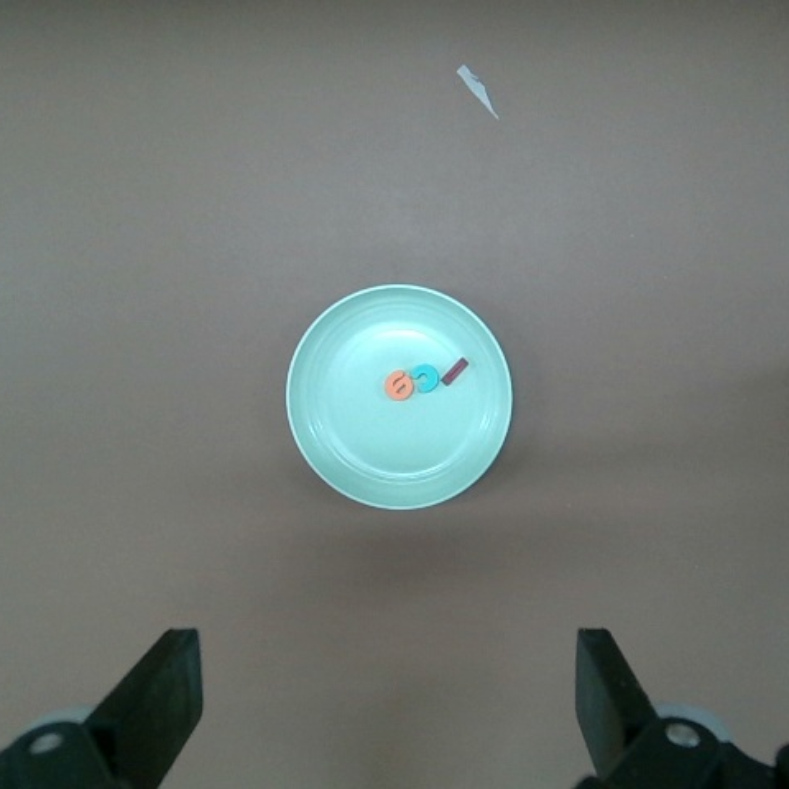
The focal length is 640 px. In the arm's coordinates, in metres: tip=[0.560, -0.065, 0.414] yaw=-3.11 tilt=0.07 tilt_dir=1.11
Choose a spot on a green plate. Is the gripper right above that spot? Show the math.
Green plate: pixel (390, 452)
Where the gripper would land: (434, 401)
Offset right in the picture: about -0.040 m
Offset up in the picture: about -0.047 m
Picture right, in the arm's axes = (cos(yaw), sin(yaw)) = (cos(-3.11), sin(-3.11)) = (-1.000, -0.032)
Picture up, in the arm's axes = (-sin(yaw), cos(yaw)) = (0.032, -1.000)
Move = offset right * picture right + offset up * picture up = -0.040 * (-1.000, -0.032) + (-0.047) * (0.032, -1.000) = (0.038, 0.048) m
Target = tip + move = (0.560, -0.065) + (0.038, 0.048) = (0.598, -0.017) m
Length of the move = sqrt(0.038^2 + 0.048^2) = 0.061 m
Lined up (within 0.02 m)? 0.061 >= 0.02, so no
